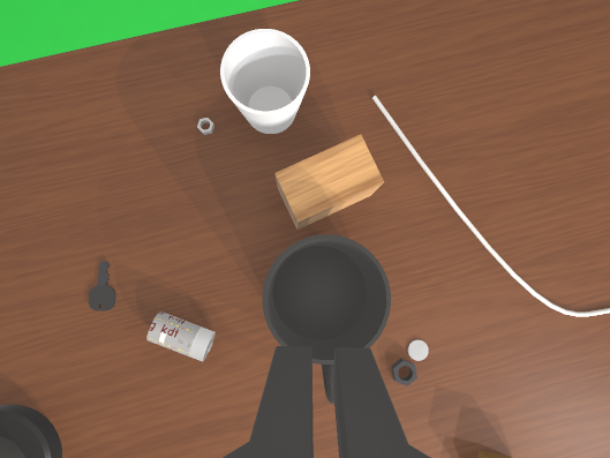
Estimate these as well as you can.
In camera coordinates, the nut at (x=411, y=375) has a depth of 381 mm.
The real-world distance between the battery at (x=180, y=336) and the mug at (x=326, y=299) is approximately 127 mm.
Between the nut at (x=411, y=375) and the coin at (x=418, y=350), the distance is 23 mm.
